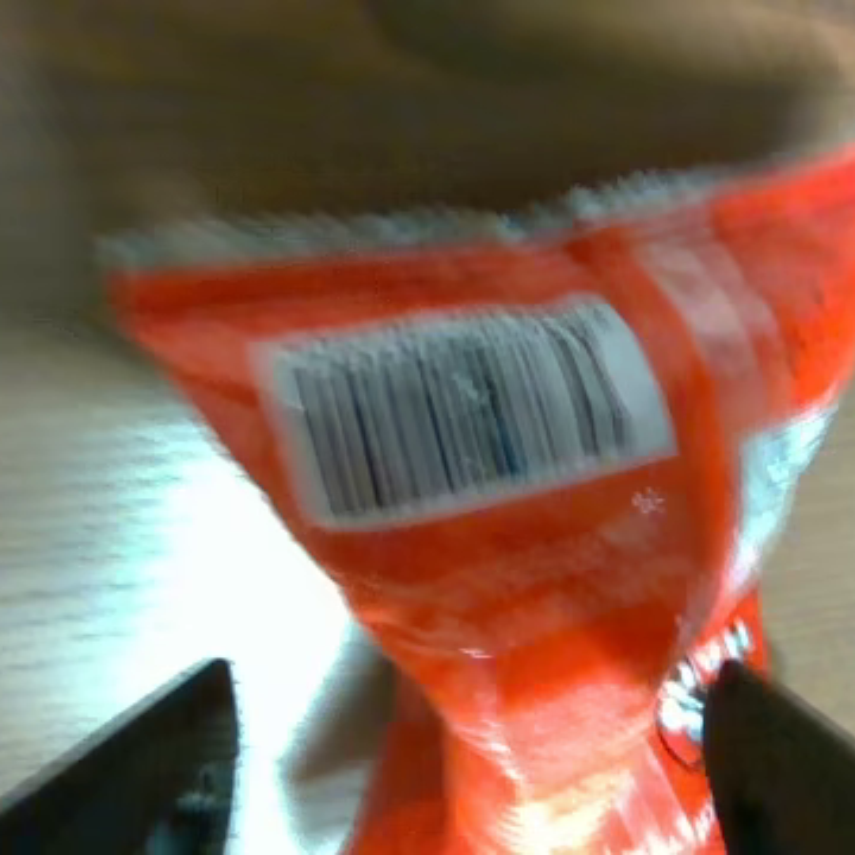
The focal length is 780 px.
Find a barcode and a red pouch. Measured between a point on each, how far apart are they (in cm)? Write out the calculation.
Barcode: pixel (466, 412), depth ≈ 9.4 cm
Red pouch: pixel (514, 395), depth ≈ 9.5 cm
Offset in the image plane ≈ 0.6 cm
Depth offset = 9.5 - 9.4 = 0.1 cm
Straight-line distance = sqrt(offset in the image plane^2 + depth offset^2) = sqrt(0.6^2 + 0.1^2) = 0.6 cm
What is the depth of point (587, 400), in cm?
9.8
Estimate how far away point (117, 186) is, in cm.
11.2
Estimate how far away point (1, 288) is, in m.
0.113
